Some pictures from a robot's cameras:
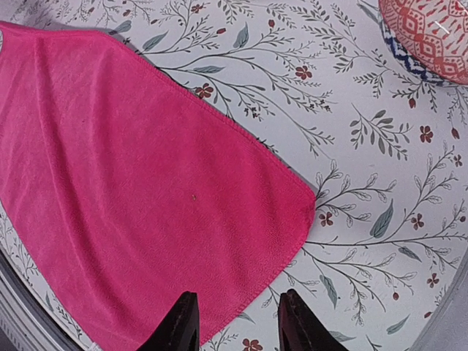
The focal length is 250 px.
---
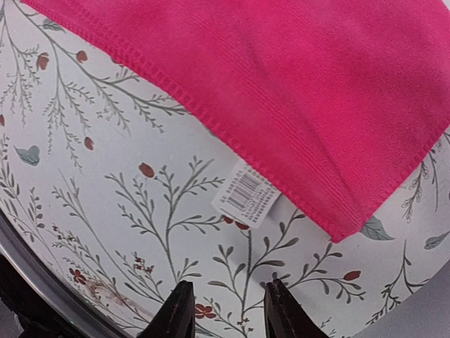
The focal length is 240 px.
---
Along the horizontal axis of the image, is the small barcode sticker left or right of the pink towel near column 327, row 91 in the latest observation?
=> left
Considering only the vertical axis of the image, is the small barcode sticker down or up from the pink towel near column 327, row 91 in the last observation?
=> down
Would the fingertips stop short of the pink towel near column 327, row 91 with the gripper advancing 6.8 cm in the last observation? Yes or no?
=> no
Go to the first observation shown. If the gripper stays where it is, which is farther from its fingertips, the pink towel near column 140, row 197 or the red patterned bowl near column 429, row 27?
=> the red patterned bowl
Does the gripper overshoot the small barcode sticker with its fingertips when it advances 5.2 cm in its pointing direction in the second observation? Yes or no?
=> yes
